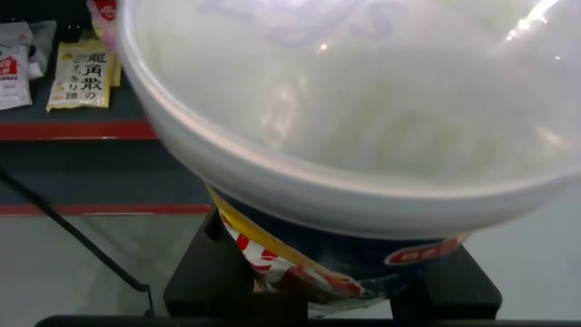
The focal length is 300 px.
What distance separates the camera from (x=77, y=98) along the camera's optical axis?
2.188ft

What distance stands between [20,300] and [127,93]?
2.686 ft

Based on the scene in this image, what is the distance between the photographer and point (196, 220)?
3.573ft

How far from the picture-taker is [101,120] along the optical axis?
67.2cm

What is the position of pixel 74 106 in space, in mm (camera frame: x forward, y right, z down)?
(665, -478, -131)

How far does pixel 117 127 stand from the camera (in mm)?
680

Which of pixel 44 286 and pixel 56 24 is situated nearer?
pixel 56 24

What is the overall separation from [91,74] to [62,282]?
729 mm

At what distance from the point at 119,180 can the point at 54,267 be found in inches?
14.14

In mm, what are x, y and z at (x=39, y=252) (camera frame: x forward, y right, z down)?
(1026, -855, 296)

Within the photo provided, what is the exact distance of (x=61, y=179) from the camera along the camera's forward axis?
101.8cm

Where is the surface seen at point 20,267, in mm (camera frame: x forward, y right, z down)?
(1005, -899, 338)

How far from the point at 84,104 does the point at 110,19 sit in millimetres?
207

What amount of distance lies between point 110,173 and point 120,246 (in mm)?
260

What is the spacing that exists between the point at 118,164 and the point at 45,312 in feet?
1.653

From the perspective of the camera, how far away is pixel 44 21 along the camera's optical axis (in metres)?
0.757

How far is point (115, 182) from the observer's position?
3.337ft

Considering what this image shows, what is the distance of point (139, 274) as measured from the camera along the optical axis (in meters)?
1.016

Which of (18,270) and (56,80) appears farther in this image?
(18,270)

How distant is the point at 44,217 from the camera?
1.070 m
